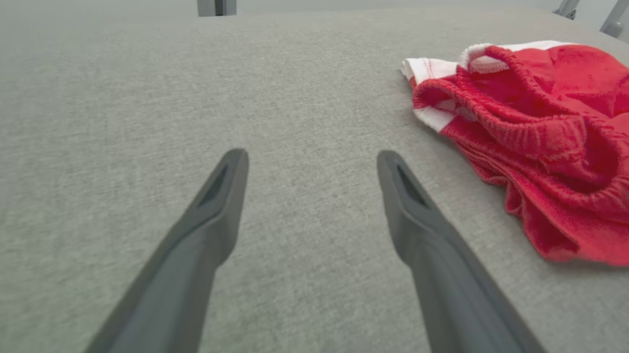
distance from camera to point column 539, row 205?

15.1 centimeters.

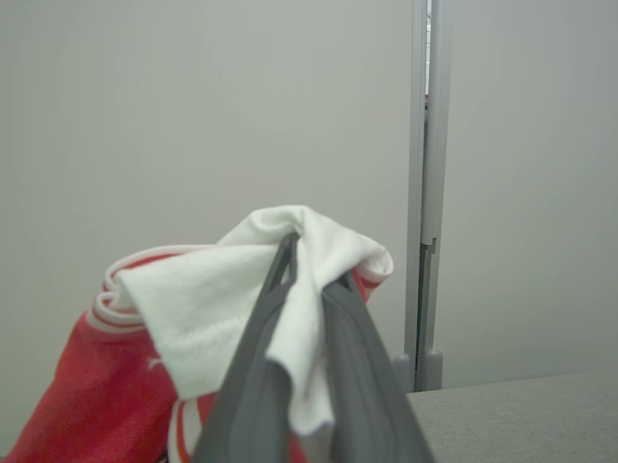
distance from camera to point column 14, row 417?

66.4 centimeters.

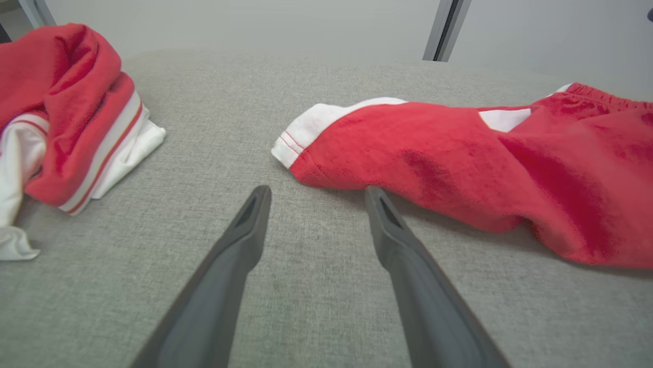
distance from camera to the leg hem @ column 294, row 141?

16.4 centimeters.

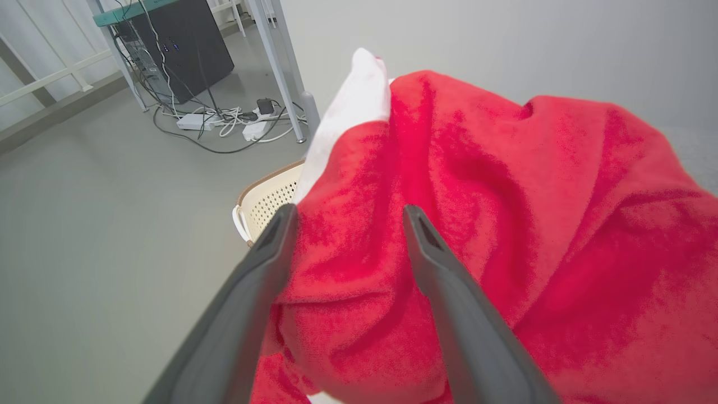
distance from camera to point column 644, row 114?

47.9 centimeters.

